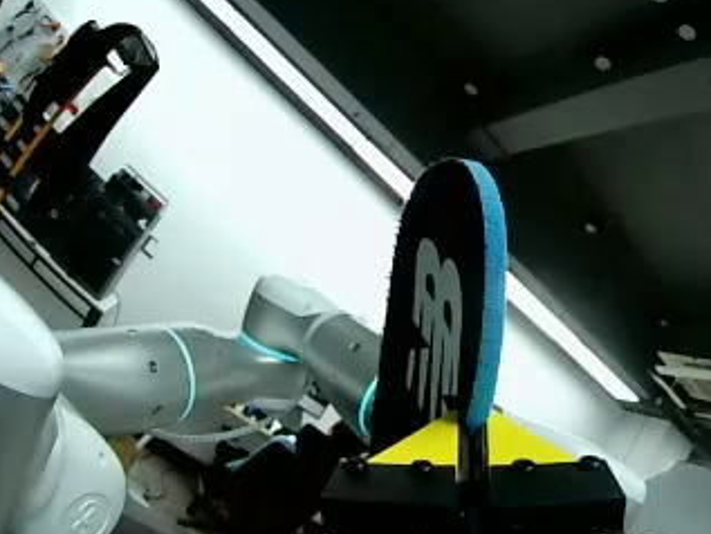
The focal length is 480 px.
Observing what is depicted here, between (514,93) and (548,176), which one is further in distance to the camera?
(548,176)

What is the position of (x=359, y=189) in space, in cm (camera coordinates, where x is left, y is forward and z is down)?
(-2.5, 335.0, -54.5)

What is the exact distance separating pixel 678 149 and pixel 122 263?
10.637ft

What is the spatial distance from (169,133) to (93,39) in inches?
40.40

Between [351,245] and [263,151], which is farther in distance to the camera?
[351,245]

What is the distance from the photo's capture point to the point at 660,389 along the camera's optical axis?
12.508 feet

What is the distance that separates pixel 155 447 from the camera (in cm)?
289.8

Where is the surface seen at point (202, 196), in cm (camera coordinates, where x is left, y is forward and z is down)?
(100.6, 295.2, -43.0)

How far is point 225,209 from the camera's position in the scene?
3011 millimetres

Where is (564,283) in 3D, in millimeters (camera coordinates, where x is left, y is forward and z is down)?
(-1653, 3529, 151)

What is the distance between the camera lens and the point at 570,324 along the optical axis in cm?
357.2

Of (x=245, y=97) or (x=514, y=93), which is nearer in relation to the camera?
(x=514, y=93)

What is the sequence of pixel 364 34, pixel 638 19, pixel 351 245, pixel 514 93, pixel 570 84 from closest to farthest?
1. pixel 638 19
2. pixel 570 84
3. pixel 514 93
4. pixel 364 34
5. pixel 351 245

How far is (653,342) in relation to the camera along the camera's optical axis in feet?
12.343

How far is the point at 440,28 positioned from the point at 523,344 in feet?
8.654

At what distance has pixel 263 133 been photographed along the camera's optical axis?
3090 millimetres

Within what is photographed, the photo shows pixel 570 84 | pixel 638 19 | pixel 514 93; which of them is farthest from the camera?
pixel 514 93

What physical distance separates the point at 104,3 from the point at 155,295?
2.003 m

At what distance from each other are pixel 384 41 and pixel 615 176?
1853 mm

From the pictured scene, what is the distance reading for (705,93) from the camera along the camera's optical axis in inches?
58.79

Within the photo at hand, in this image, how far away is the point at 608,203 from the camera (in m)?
3.086

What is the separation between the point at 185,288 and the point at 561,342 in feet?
9.996

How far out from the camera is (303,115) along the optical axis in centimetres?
318.7
